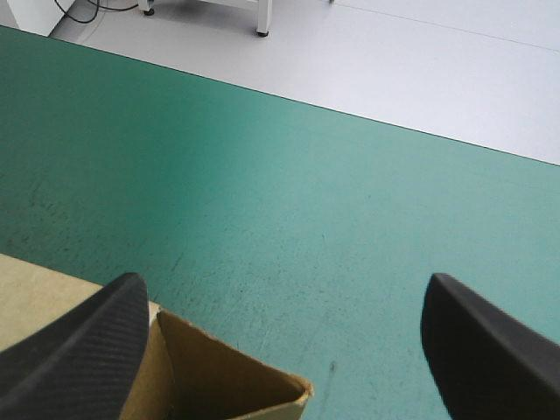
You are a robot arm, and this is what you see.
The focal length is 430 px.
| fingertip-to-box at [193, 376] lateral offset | left: 0.062 meters |
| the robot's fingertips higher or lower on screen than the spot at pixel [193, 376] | higher |
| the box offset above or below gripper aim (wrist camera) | down: 0.158 meters |
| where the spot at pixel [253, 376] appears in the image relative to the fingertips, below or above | below |
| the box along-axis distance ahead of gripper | 0.136 meters |
